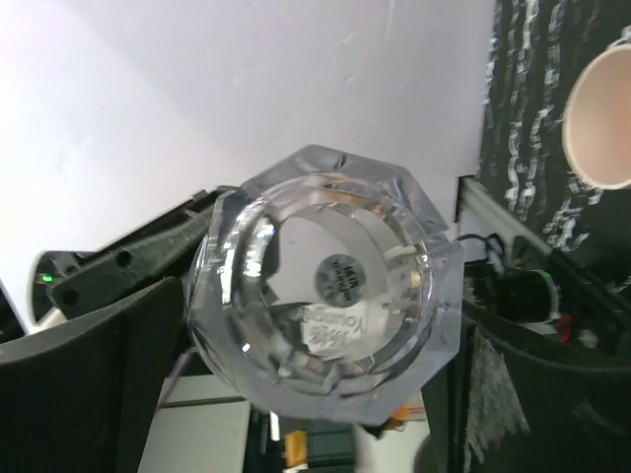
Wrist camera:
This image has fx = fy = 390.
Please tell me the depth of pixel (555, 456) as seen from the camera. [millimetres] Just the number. 66
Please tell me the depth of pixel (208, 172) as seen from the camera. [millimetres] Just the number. 693
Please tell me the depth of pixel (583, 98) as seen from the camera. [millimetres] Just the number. 273
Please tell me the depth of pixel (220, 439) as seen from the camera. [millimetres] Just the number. 2505
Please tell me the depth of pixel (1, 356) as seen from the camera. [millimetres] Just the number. 72
